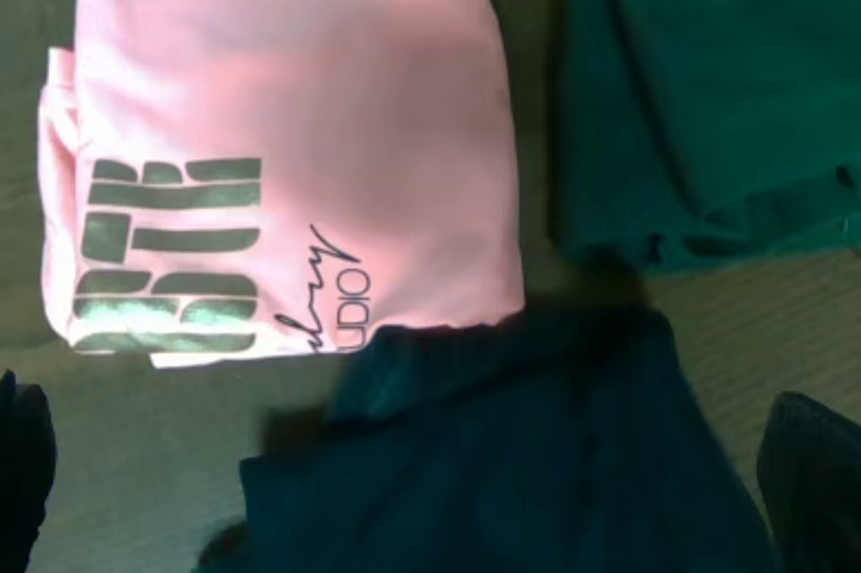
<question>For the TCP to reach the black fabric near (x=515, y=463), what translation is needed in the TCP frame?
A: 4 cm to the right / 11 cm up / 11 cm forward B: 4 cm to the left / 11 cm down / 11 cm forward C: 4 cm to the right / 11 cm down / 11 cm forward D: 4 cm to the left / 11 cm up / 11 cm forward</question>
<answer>C: 4 cm to the right / 11 cm down / 11 cm forward</answer>
